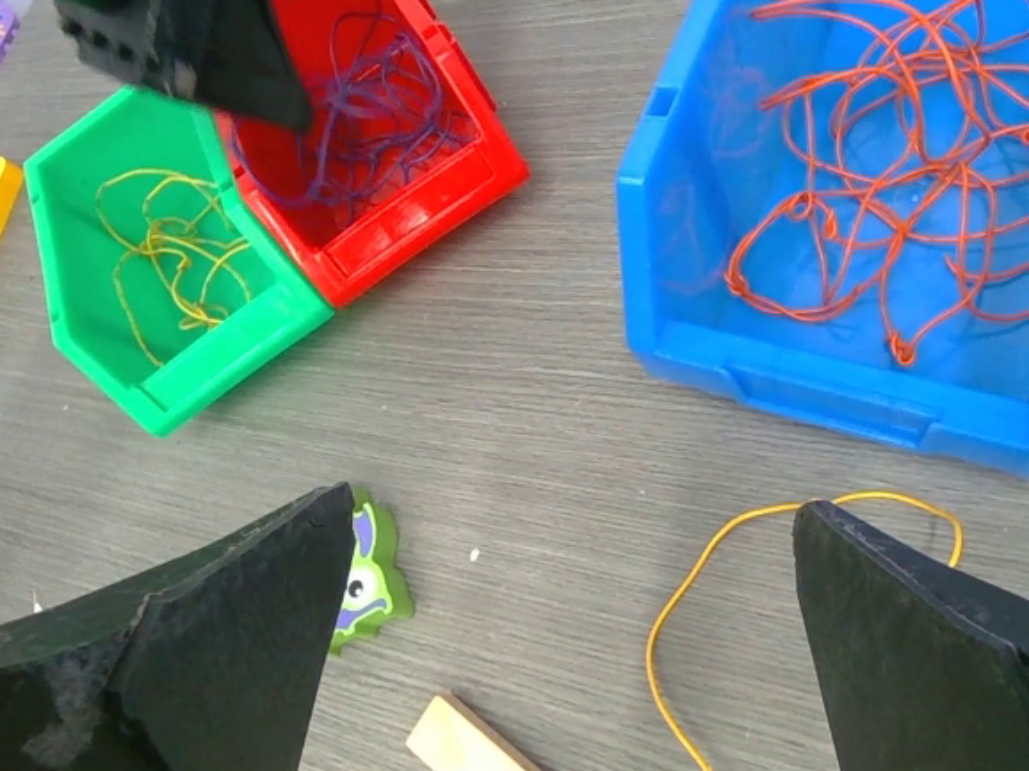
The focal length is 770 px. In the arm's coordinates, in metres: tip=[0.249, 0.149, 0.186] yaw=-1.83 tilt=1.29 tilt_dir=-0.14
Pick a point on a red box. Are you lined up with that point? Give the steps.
Red box: at (346, 246)
Where the gripper would land, going straight down: (739, 626)
Error right in the picture ≈ -0.170 m
Error up in the picture ≈ 0.182 m
Picture right, in the arm's axes = (cos(yaw), sin(yaw)) = (cos(-1.83), sin(-1.83)) = (-0.256, -0.967)
Picture up, in the arm's axes = (-sin(yaw), cos(yaw)) = (0.967, -0.256)
Move = error right · picture right + error up · picture up = -0.170 · (-0.256, -0.967) + 0.182 · (0.967, -0.256) = (0.220, 0.118) m
New position = tip + move = (0.249, 0.149) + (0.220, 0.118) = (0.469, 0.267) m
Length of the move = √(0.220² + 0.118²) = 0.250 m
Lined up (within 0.02 m)? 0.250 ≥ 0.02, so no
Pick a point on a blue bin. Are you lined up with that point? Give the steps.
Blue bin: at (992, 401)
Where the gripper would land, going straight down: (739, 626)
Error right in the picture ≈ 0.094 m
Error up in the picture ≈ 0.058 m
Picture right, in the arm's axes = (cos(yaw), sin(yaw)) = (cos(-1.83), sin(-1.83)) = (-0.256, -0.967)
Picture up, in the arm's axes = (-sin(yaw), cos(yaw)) = (0.967, -0.256)
Move = error right · picture right + error up · picture up = 0.094 · (-0.256, -0.967) + 0.058 · (0.967, -0.256) = (0.032, -0.106) m
New position = tip + move = (0.249, 0.149) + (0.032, -0.106) = (0.281, 0.043) m
Length of the move = √(0.032² + (-0.106)²) = 0.111 m
Lined up (within 0.02 m)? 0.111 ≥ 0.02, so no
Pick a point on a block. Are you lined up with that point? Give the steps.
Block: at (478, 762)
Where the gripper would land, going straight down: (739, 626)
Error right in the picture ≈ -0.104 m
Error up in the picture ≈ -0.050 m
Picture right, in the arm's axes = (cos(yaw), sin(yaw)) = (cos(-1.83), sin(-1.83)) = (-0.256, -0.967)
Picture up, in the arm's axes = (-sin(yaw), cos(yaw)) = (0.967, -0.256)
Move = error right · picture right + error up · picture up = -0.104 · (-0.256, -0.967) + (-0.050) · (0.967, -0.256) = (-0.022, 0.113) m
New position = tip + move = (0.249, 0.149) + (-0.022, 0.113) = (0.227, 0.262) m
Length of the move = √((-0.022)² + 0.113²) = 0.115 m
Lined up (within 0.02 m)? 0.115 ≥ 0.02, so no
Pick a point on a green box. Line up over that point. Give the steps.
Green box: at (148, 130)
Where the gripper would land, going straight down: (739, 626)
Error right in the picture ≈ -0.306 m
Error up in the picture ≈ 0.281 m
Picture right, in the arm's axes = (cos(yaw), sin(yaw)) = (cos(-1.83), sin(-1.83)) = (-0.256, -0.967)
Picture up, in the arm's axes = (-sin(yaw), cos(yaw)) = (0.967, -0.256)
Move = error right · picture right + error up · picture up = -0.306 · (-0.256, -0.967) + 0.281 · (0.967, -0.256) = (0.350, 0.224) m
New position = tip + move = (0.249, 0.149) + (0.350, 0.224) = (0.599, 0.373) m
Length of the move = √(0.350² + 0.224²) = 0.416 m
Lined up already (within 0.02 m)? 0.416 ≥ 0.02, so no
